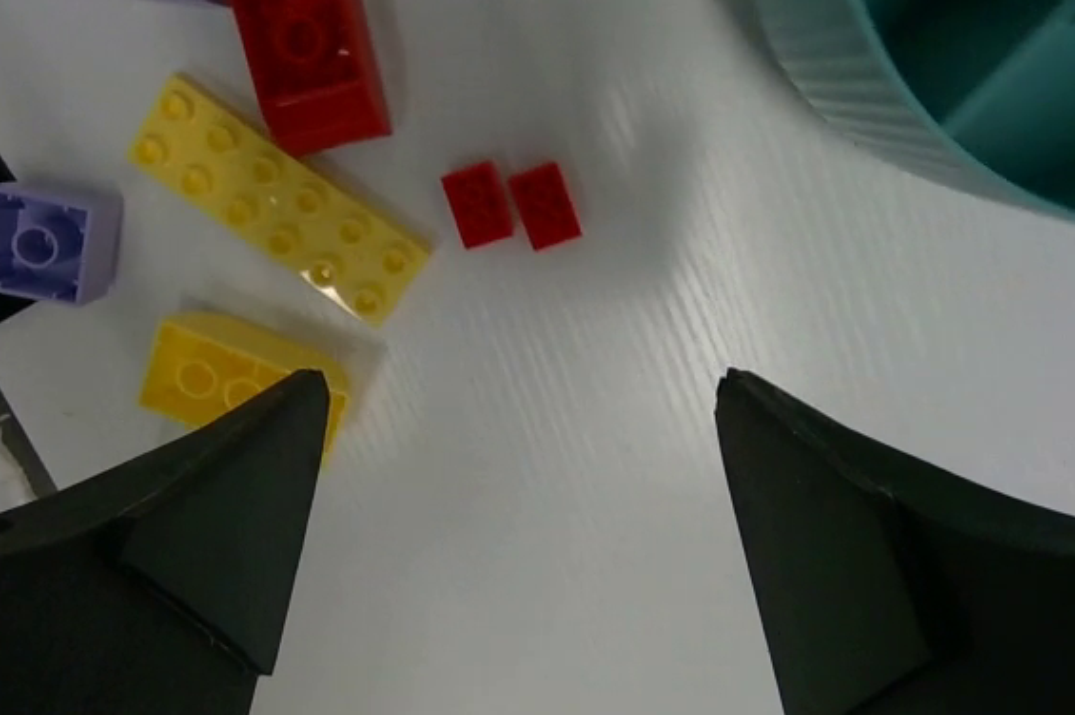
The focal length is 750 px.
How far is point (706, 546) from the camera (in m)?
0.26
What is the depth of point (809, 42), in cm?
16.7
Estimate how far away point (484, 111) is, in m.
0.23
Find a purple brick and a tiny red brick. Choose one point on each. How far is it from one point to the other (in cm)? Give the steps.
Purple brick: at (48, 240), depth ≈ 22.8 cm
Tiny red brick: at (539, 189), depth ≈ 22.8 cm
Difference in the image plane ≈ 15.2 cm
Depth difference = 22.8 − 22.8 = 0.0 cm
Straight-line distance = √(difference in the image plane² + depth difference²) = √(15.2² + 0.0²) = 15.2 cm
